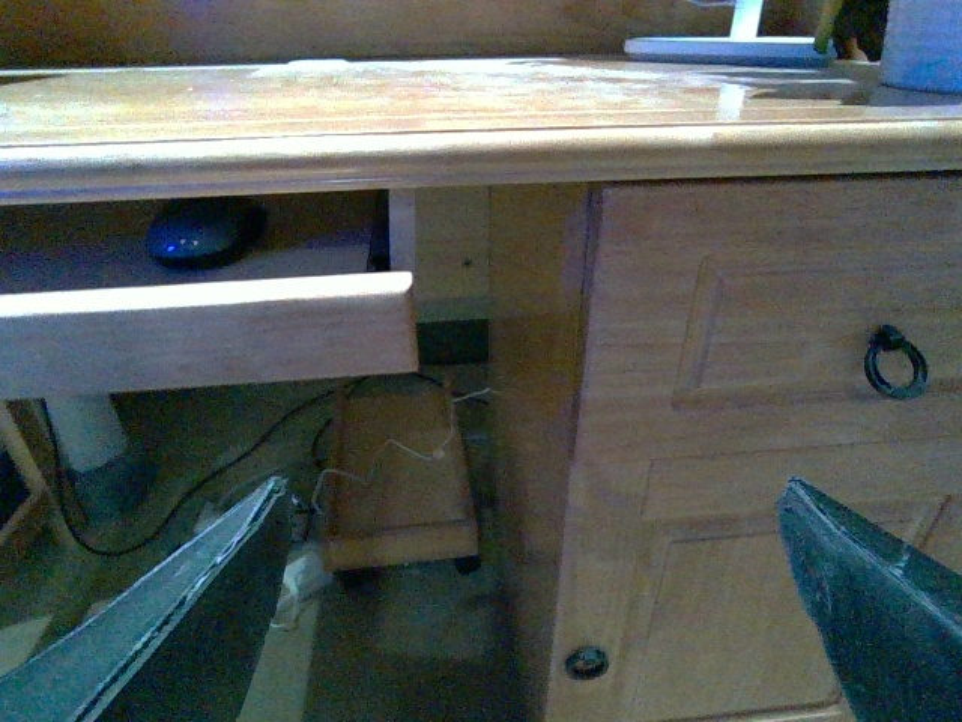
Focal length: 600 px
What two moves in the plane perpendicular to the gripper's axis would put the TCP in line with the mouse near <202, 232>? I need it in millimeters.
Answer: left by 155 / down by 25
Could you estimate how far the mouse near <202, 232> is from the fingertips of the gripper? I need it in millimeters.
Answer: 277
